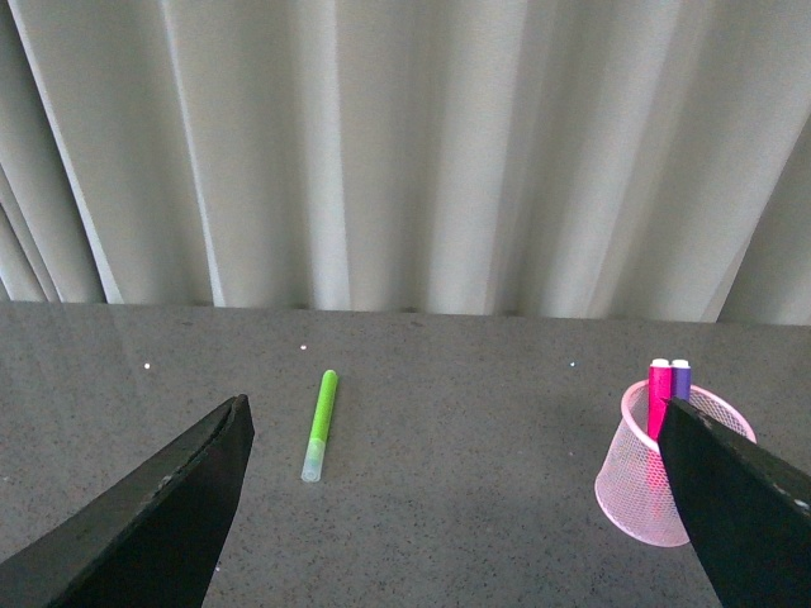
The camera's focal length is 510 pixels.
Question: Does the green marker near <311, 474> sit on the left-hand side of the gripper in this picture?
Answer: Yes.

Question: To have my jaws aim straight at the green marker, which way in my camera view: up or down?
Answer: down

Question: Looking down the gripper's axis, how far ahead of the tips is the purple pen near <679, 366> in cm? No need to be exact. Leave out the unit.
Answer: 21

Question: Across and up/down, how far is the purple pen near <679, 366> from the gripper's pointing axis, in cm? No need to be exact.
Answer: 18 right and 14 down

